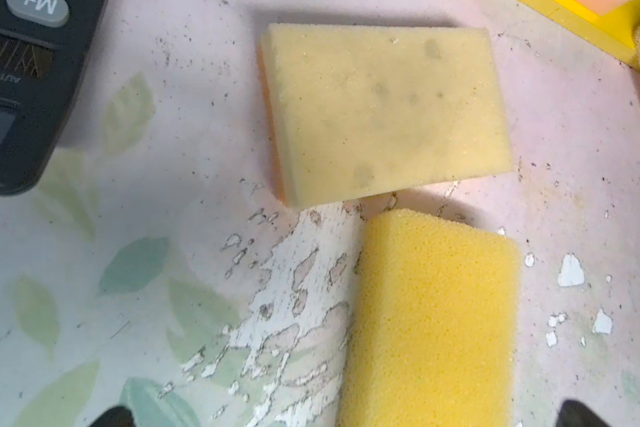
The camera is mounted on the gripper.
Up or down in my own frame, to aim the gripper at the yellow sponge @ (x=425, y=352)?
In the gripper frame, the vertical direction toward the yellow sponge @ (x=425, y=352) is down.
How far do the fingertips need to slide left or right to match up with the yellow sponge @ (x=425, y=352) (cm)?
Compared with the fingertips, the yellow sponge @ (x=425, y=352) sits off to the side by 3.5 centimeters right.
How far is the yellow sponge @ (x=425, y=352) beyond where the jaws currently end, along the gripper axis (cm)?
The along-axis distance from the fingertips to the yellow sponge @ (x=425, y=352) works out to 6.6 centimeters.
